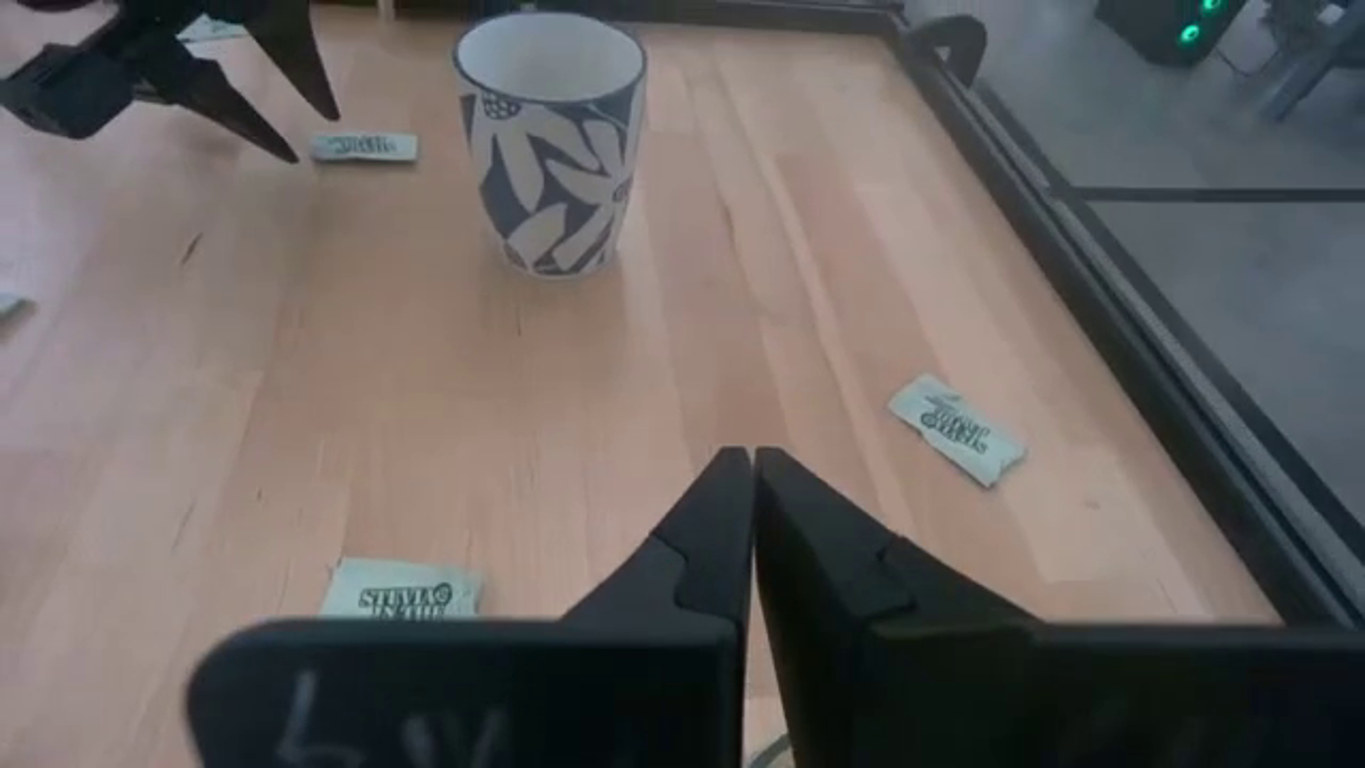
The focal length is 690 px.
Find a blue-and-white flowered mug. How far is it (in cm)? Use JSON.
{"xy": [547, 65], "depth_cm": 33.4}
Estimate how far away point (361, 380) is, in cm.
31.2
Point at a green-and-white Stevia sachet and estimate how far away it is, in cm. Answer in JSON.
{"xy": [930, 406], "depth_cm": 34.4}
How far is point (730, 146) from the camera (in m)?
0.48
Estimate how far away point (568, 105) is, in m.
0.28
